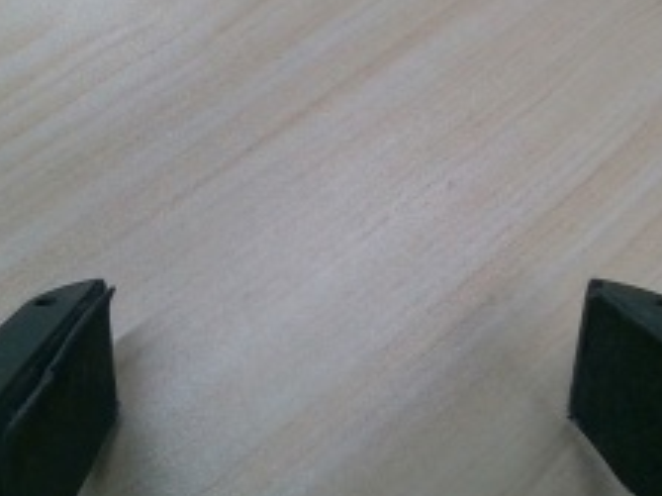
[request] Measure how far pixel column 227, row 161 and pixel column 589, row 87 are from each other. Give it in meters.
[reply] 0.078 m
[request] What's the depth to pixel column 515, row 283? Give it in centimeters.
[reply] 11.7 cm
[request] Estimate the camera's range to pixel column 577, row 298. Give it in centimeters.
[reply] 11.8 cm
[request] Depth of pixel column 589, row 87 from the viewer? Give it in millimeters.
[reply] 141 mm
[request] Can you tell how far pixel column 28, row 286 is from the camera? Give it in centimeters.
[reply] 10.6 cm
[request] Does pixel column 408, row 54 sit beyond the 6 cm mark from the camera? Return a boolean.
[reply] True
